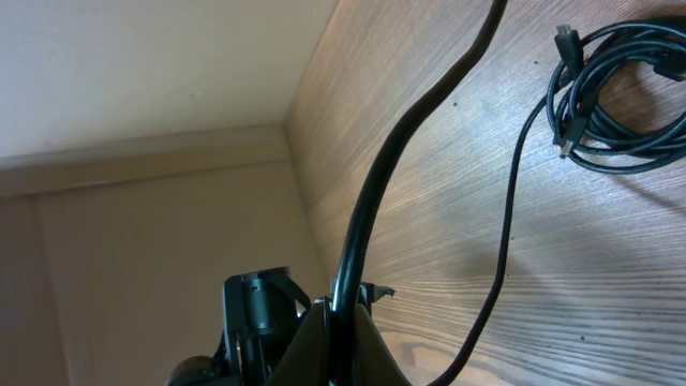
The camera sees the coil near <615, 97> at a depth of 271 mm.
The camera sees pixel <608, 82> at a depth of 273 mm.
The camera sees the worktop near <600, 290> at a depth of 309 mm.
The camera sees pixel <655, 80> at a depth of 248 mm.
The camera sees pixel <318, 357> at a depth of 64 mm.
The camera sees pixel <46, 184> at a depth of 794 mm.
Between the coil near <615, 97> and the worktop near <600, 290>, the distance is 168 mm.
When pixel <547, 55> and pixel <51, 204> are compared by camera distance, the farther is pixel <51, 204>.
